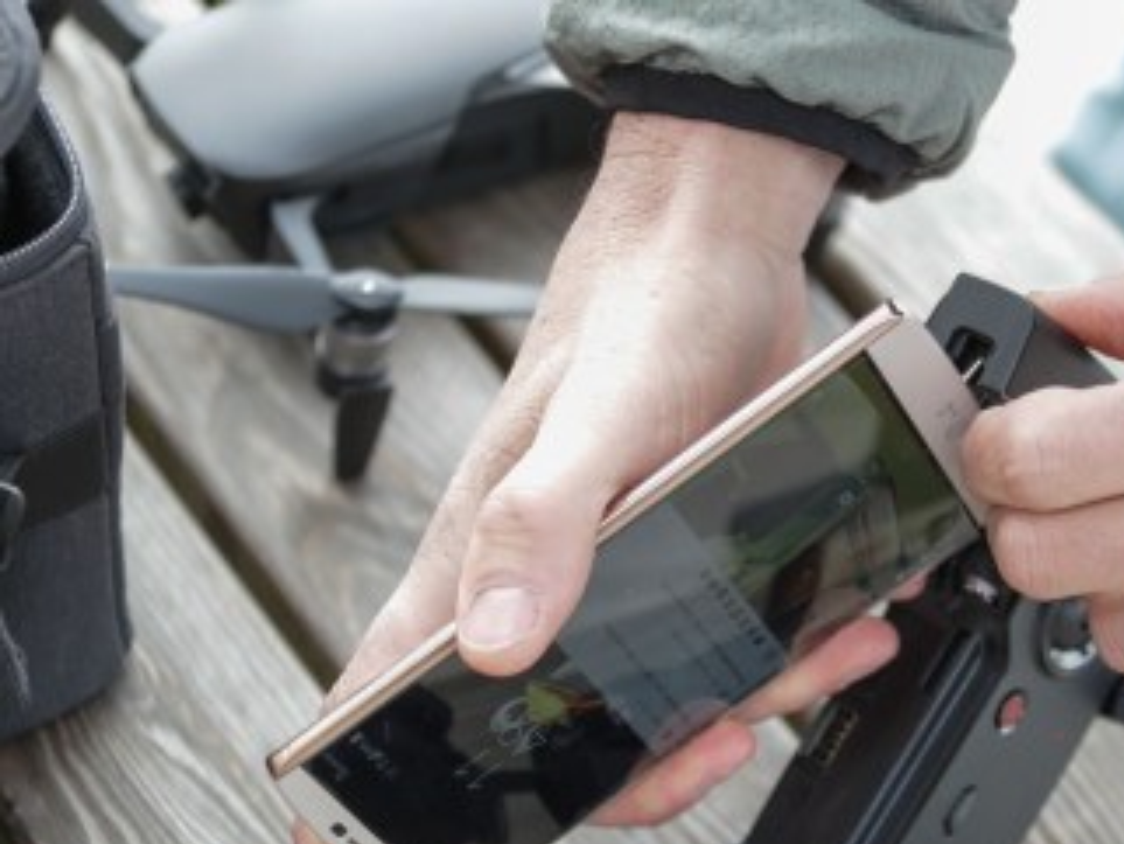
Q: How far back from the lens is the smartphone at pixel [653, 621]? Tell me briefly.
A: The smartphone at pixel [653, 621] is at a depth of 31.9 inches.
